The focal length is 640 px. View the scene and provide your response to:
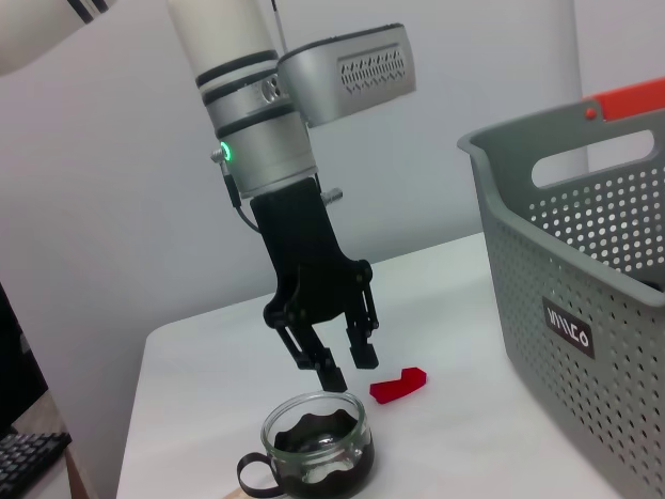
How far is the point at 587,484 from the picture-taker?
403 mm

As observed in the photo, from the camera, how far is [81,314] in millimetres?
805

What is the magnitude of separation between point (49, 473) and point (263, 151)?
71.2cm

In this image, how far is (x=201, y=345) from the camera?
28.00 inches

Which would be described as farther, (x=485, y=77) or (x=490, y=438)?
(x=485, y=77)

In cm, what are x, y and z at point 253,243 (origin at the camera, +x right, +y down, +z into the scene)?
(-10.0, -0.8, 82.1)

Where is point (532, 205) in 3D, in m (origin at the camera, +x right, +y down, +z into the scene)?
(0.166, -0.036, 0.540)

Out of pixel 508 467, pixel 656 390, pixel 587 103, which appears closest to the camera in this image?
pixel 656 390

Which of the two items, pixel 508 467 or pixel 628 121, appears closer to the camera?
pixel 508 467

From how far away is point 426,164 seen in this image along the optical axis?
0.833 meters

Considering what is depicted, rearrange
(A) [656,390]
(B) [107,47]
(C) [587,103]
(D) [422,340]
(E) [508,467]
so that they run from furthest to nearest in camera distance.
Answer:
(B) [107,47] > (D) [422,340] > (C) [587,103] > (E) [508,467] > (A) [656,390]

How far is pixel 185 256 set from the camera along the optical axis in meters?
0.808

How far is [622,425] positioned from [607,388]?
2.1cm

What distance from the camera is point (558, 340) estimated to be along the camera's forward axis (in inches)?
15.81

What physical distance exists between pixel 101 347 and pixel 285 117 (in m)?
0.528

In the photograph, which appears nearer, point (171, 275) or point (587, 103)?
point (587, 103)

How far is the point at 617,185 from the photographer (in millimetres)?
542

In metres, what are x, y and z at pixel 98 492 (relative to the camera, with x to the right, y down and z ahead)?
(-0.317, 0.329, 0.887)

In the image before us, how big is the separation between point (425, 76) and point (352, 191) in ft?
0.548

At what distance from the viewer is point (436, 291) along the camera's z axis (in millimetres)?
698

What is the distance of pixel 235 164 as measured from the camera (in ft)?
1.380

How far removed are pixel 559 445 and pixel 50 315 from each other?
2.019 ft

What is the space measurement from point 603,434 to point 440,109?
1.705ft
